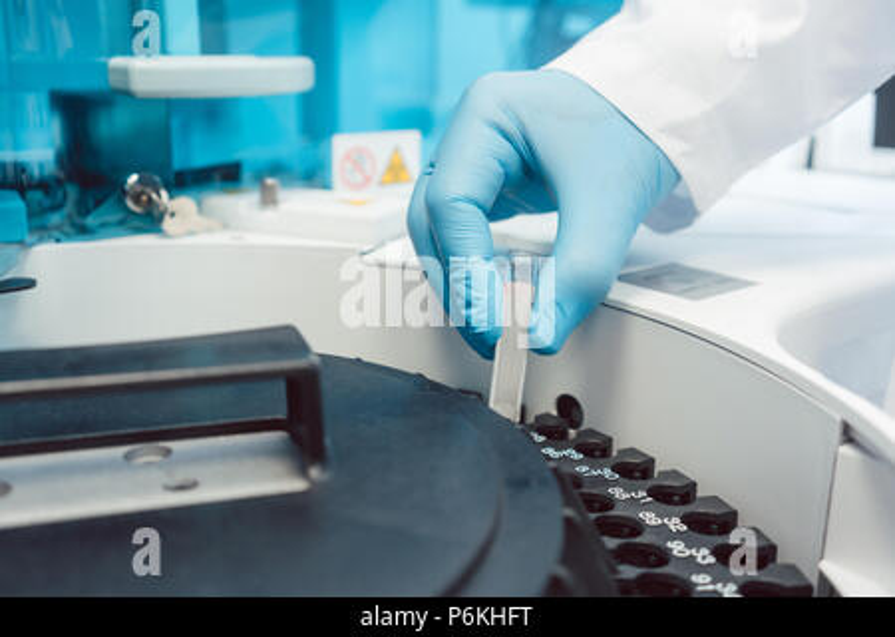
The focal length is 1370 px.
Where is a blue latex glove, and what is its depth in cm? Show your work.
Location: (534, 176)
Edges: (462, 333), (593, 90)
Span in the image = sqrt((593 - 462)^2 + (333 - 90)^2) = 276 px
Actual span ≈ 12.5 cm
Depth = focal length * actual span / span in the image = 1370 * 12.5 / 276 = 62.0 cm
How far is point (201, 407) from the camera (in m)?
0.519
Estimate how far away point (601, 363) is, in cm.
59.5
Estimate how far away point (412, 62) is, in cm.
81.7
